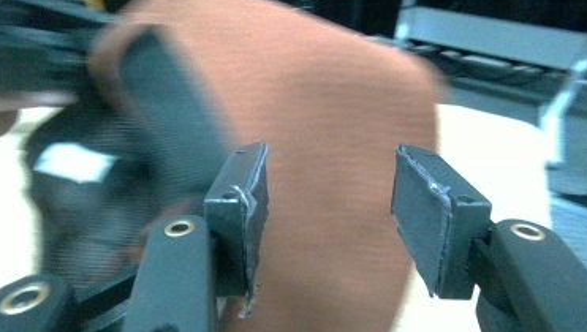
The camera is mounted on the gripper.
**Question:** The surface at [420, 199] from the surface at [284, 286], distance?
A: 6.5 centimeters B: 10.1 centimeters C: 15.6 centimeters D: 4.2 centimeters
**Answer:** B: 10.1 centimeters

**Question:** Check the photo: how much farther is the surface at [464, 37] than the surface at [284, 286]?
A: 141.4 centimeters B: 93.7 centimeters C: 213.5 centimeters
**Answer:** A: 141.4 centimeters

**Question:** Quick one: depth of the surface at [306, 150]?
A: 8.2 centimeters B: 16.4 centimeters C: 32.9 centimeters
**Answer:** B: 16.4 centimeters

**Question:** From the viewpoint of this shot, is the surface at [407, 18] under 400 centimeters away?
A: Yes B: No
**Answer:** A: Yes

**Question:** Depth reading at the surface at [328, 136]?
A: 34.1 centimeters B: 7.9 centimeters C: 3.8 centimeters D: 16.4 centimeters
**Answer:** D: 16.4 centimeters

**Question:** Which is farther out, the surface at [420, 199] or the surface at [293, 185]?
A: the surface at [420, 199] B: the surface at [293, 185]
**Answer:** B: the surface at [293, 185]

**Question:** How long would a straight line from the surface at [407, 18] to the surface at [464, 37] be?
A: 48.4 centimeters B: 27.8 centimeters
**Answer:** B: 27.8 centimeters

